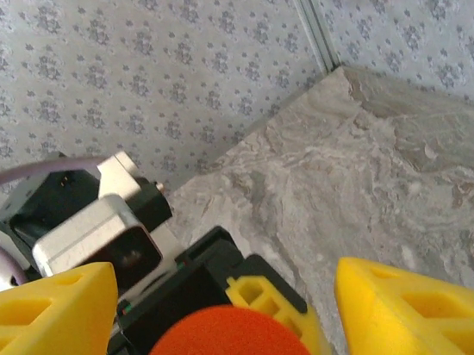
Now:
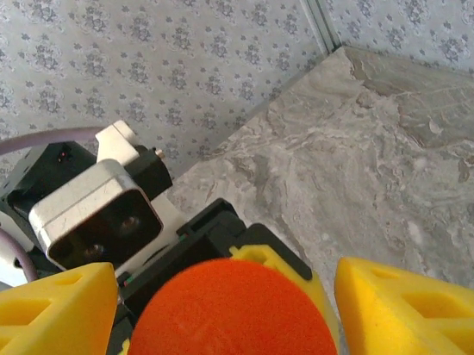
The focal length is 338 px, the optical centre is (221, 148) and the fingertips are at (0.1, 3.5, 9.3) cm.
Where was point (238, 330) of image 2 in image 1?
out of view
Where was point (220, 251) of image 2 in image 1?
[217, 281]
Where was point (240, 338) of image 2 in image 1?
out of view
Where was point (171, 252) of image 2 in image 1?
[170, 282]
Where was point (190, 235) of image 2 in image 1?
[188, 264]
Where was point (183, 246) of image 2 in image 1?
[182, 275]
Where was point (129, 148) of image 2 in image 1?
[131, 181]
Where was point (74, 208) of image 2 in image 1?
[78, 245]
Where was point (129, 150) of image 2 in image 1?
[131, 183]
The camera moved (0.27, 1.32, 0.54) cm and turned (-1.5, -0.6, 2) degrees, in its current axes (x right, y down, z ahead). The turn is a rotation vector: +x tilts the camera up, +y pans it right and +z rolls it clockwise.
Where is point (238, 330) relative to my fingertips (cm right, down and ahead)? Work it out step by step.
In image 1: out of view, so can't triangulate
Depth ~ 7.6 cm
Right of the camera = (x - centre x) * depth / focal length = (238 - 221) * 7.6 / 338 = 0.4 cm
Down from the camera = (y - centre y) * depth / focal length = (330 - 148) * 7.6 / 338 = 4.1 cm
Offset = (right, down, depth) - fingertips = (0.4, 4.1, 7.6) - (0.1, 3.5, 9.3) = (0.3, 0.6, -1.7) cm
Is that point where the fingertips would close? yes
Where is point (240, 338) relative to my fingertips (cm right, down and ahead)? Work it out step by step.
In image 1: out of view, so can't triangulate
Depth ~ 7.5 cm
Right of the camera = (x - centre x) * depth / focal length = (240 - 221) * 7.5 / 338 = 0.4 cm
Down from the camera = (y - centre y) * depth / focal length = (338 - 148) * 7.5 / 338 = 4.2 cm
Offset = (right, down, depth) - fingertips = (0.4, 4.2, 7.5) - (0.1, 3.5, 9.3) = (0.3, 0.7, -1.8) cm
Is that point where the fingertips would close? yes
